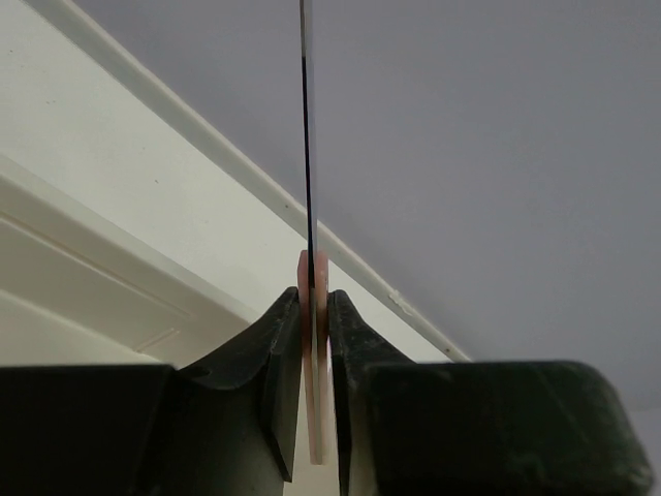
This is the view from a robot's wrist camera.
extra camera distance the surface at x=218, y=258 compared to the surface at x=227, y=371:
7.0 inches
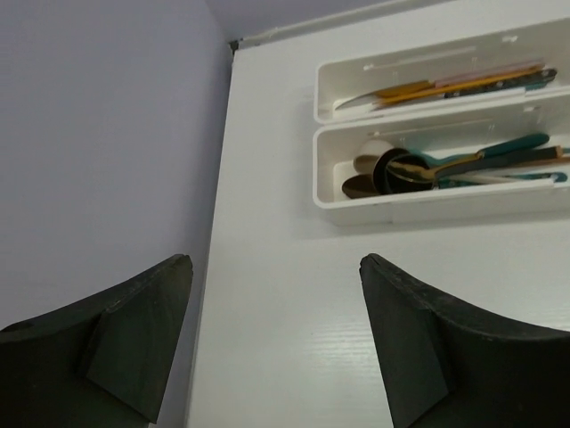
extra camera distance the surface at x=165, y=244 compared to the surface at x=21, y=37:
5.6 inches
